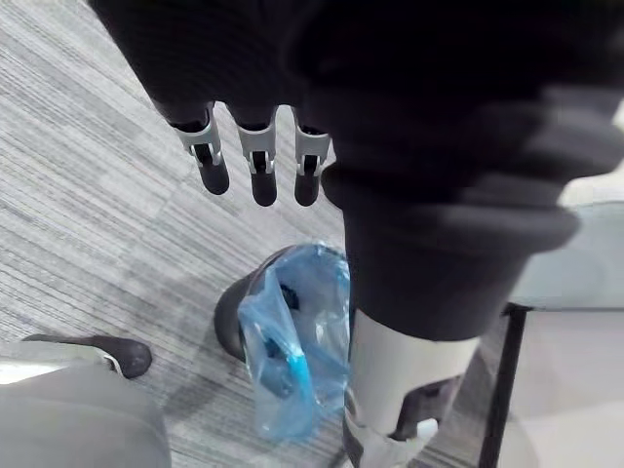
The point at (199, 341) vs the point at (318, 268): is the first one nearer the camera? no
The point at (544, 111) or the point at (606, 442): which one is nearer the camera? the point at (544, 111)
How far does the point at (22, 421) lie from the point of view of this shot (centimeters)? 19.6 cm
how far the point at (606, 442) from the point at (318, 268)
I need it in centimeters. 86.2 cm
Camera distance of the point at (97, 270) (centimeters)? 51.2 cm
How far is the point at (333, 104) from me, looking through this camera (centimeters)? 5.5 cm
